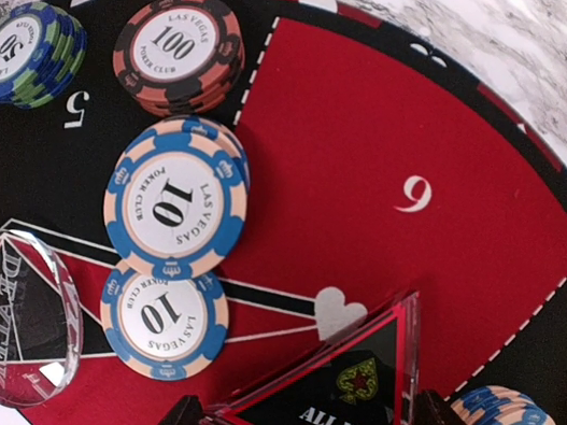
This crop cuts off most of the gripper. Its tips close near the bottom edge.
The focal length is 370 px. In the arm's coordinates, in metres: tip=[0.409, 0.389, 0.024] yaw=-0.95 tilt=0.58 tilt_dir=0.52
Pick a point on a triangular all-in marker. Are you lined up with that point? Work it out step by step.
Triangular all-in marker: pixel (332, 418)
Going straight down, the gripper lands at: (307, 409)
Error right in the image ≈ 0.008 m
Error up in the image ≈ -0.003 m
Image right, in the arm's axes = (cos(yaw), sin(yaw)) = (cos(-0.95), sin(-0.95)) = (0.582, -0.813)
Image up, in the arm's axes = (-sin(yaw), cos(yaw)) = (0.813, 0.582)
Move = error right × image right + error up × image up = 0.008 × (0.582, -0.813) + (-0.003) × (0.813, 0.582) = (0.002, -0.008) m
Target = tip + move = (0.409, 0.389) + (0.002, -0.008) = (0.411, 0.381) m
Length of the move = √(0.002² + (-0.008)²) = 0.008 m
Lined up (within 0.02 m)? 0.008 < 0.02, so yes
